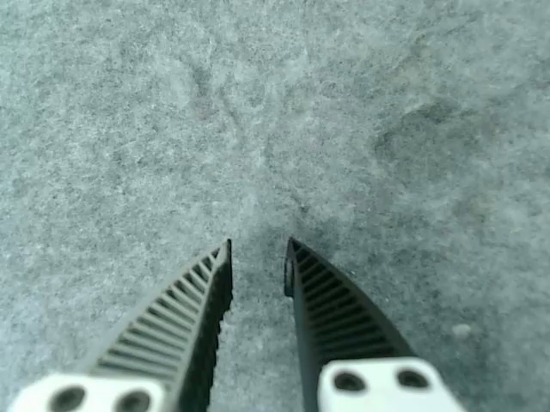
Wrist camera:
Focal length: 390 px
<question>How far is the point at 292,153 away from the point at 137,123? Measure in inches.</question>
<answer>2.5 in.</answer>
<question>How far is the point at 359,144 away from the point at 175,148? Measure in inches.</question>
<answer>2.8 in.</answer>
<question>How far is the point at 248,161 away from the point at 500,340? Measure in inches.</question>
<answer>4.3 in.</answer>
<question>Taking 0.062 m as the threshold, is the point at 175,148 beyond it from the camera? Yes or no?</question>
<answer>Yes.</answer>
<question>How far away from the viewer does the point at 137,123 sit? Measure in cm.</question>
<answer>15.7 cm.</answer>
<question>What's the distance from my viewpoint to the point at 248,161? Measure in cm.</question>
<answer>15.0 cm.</answer>
